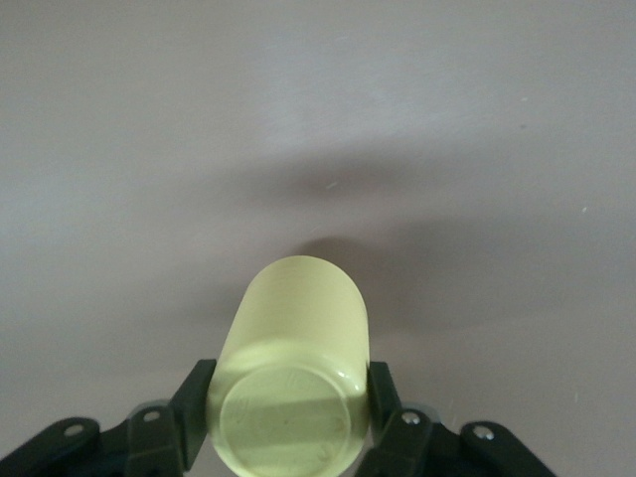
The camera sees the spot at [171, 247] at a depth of 26.9 cm.
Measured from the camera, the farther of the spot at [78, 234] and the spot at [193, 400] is the spot at [78, 234].
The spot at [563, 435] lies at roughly 28.1 cm from the camera.
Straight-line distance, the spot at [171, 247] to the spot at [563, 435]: 31.7 cm.
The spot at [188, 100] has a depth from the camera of 24.8 cm.
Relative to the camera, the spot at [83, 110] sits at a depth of 25.3 cm.
